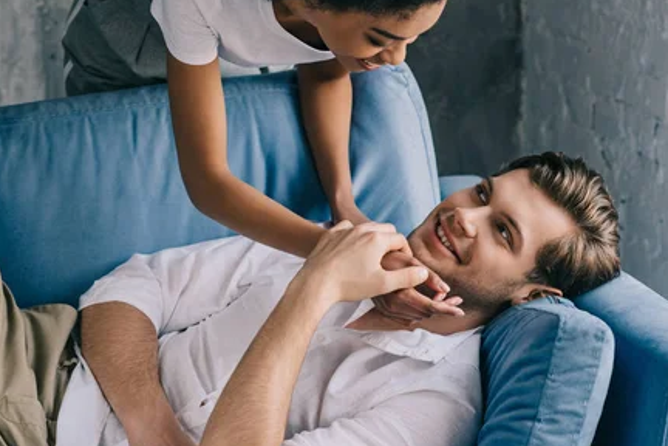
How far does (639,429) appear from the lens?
164 centimetres

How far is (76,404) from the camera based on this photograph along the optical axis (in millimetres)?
1854

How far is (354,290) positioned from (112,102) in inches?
31.3

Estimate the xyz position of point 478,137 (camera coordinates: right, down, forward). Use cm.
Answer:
(45, -27, 356)

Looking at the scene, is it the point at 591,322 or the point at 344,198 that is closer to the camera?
the point at 591,322

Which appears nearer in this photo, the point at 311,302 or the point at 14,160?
the point at 311,302

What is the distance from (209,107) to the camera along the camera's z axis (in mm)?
1871

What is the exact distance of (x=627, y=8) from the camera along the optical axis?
2.82m

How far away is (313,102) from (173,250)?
0.40 metres

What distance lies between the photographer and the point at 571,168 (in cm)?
192

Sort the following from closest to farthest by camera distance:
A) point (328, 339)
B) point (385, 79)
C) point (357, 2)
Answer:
point (357, 2), point (328, 339), point (385, 79)

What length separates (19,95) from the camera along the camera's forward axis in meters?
3.22

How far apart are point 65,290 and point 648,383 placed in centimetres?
108

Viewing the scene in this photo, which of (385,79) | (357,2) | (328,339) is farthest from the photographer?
(385,79)

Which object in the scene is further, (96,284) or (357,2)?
(96,284)

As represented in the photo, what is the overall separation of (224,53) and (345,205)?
407 mm

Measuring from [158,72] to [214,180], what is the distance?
0.44 metres

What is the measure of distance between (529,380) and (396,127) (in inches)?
30.5

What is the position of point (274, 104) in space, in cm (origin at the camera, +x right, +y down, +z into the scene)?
(-12, -24, 229)

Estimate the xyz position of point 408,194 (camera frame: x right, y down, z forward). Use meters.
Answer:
(0.15, -0.06, 2.28)

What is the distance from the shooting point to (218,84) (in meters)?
1.88

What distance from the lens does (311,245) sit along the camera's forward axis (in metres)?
1.82

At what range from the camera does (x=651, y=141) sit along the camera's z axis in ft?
9.08
